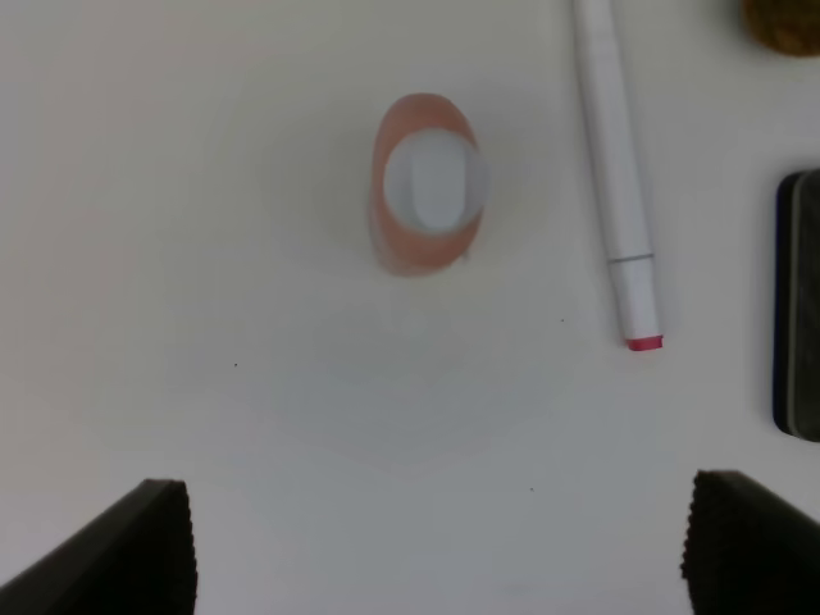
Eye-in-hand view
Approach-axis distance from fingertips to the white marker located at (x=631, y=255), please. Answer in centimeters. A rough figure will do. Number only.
20

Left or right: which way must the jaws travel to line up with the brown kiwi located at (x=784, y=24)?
right

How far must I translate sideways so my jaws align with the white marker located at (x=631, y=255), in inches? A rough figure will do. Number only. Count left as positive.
-3

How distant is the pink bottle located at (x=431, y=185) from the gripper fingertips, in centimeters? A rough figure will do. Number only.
10

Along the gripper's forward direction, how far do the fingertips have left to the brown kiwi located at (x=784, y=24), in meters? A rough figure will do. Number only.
0.22

